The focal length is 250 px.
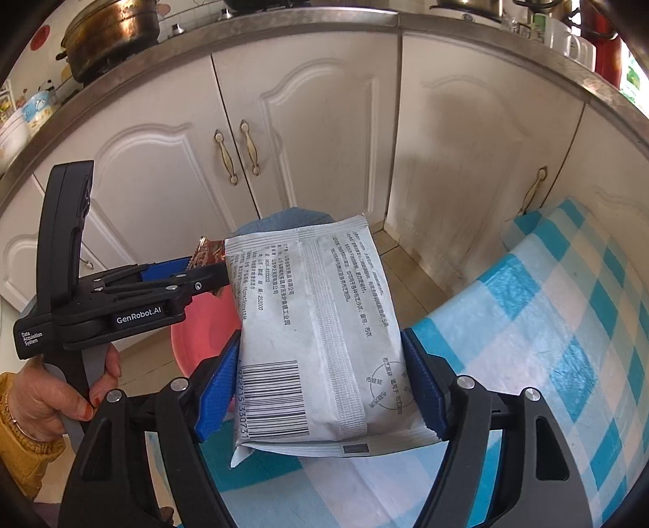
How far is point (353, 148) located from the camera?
0.578 meters

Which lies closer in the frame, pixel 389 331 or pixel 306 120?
pixel 389 331

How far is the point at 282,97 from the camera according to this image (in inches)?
15.64

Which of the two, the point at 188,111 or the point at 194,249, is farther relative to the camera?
the point at 194,249

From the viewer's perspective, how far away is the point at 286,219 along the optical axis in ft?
1.221

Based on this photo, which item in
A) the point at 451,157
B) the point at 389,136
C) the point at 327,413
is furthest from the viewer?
the point at 389,136

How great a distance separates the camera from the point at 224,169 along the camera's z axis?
0.454 m

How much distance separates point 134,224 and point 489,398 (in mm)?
597

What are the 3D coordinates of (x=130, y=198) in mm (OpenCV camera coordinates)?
(-389, -140, 370)

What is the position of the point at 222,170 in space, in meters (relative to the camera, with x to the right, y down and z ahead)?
(-0.213, -0.200, 0.452)

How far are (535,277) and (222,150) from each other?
50.8cm

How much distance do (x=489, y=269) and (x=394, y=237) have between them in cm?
71.2

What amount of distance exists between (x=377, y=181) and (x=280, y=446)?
73.5cm

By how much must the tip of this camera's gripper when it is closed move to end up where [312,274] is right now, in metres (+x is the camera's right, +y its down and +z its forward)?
(-0.009, -0.033, 0.008)

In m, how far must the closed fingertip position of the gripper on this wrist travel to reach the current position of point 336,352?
0.025

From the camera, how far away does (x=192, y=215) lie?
1.600ft

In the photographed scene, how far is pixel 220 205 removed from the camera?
0.510 meters

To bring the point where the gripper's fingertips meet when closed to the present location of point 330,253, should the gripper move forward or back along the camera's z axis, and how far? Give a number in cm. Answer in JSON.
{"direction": "forward", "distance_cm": 2.1}

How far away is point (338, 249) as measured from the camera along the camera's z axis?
0.153 metres

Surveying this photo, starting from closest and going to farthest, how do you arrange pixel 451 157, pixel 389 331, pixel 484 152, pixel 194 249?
1. pixel 389 331
2. pixel 484 152
3. pixel 451 157
4. pixel 194 249

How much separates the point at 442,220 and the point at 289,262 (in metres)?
0.585

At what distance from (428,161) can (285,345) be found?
0.596 meters

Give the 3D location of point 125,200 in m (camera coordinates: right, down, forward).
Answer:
(-0.401, -0.137, 0.364)

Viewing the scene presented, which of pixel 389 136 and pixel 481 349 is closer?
pixel 481 349

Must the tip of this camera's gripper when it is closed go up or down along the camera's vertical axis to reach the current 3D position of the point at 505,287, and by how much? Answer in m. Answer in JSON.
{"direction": "up", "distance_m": 0.022}

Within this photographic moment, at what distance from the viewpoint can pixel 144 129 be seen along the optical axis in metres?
0.299

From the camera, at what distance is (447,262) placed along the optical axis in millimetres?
666
